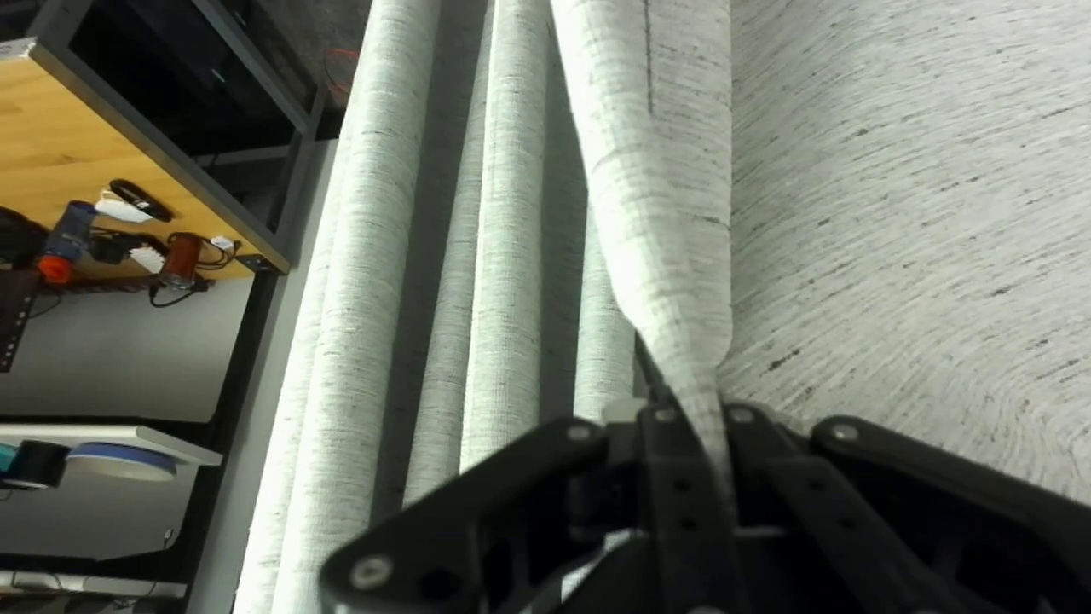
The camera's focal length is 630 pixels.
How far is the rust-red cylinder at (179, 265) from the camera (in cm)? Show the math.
Actual size ≈ 14.7 cm
Edges: (175, 286), (187, 233)
Size in the image = sqrt((187 - 175)^2 + (286 - 233)^2) = 54 px
Depth = focal length * actual size / size in the image = 630 * 14.7 / 54 = 171.5 cm
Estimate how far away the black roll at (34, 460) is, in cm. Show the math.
Actual size ≈ 10.8 cm
Edges: (32, 490), (37, 440)
Size in the image = sqrt((37 - 32)^2 + (490 - 440)^2) = 50 px
Depth = focal length * actual size / size in the image = 630 * 10.8 / 50 = 136.1 cm
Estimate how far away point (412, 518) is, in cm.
9.7
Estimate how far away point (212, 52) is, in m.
1.653
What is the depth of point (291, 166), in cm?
180.1
